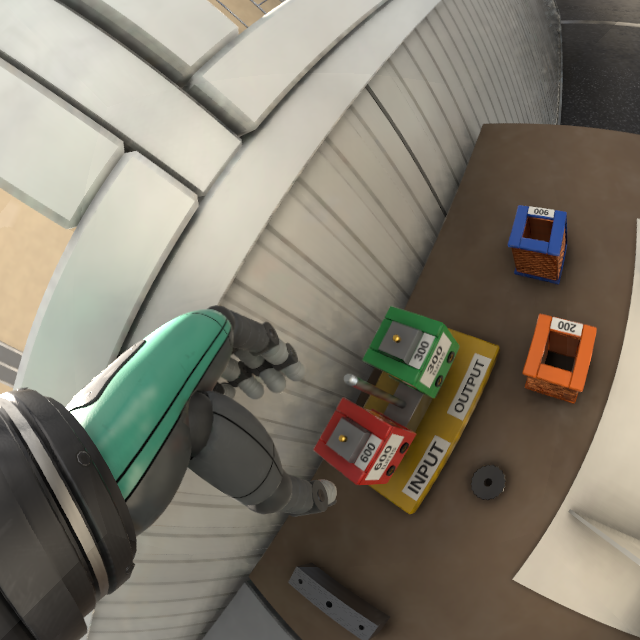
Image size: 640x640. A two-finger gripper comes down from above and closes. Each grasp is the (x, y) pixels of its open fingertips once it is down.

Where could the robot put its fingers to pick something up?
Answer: [[506, 240], [574, 249]]

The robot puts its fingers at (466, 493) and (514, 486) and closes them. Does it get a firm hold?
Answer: Yes

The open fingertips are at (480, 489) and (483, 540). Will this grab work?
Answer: No

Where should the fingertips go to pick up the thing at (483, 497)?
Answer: [[480, 457], [498, 507]]

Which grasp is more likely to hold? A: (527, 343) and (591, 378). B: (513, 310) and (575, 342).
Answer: A

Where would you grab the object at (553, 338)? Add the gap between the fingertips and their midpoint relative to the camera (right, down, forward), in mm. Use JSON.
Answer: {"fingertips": [[521, 350], [596, 371]], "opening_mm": 81, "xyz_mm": [222, 38, 232]}

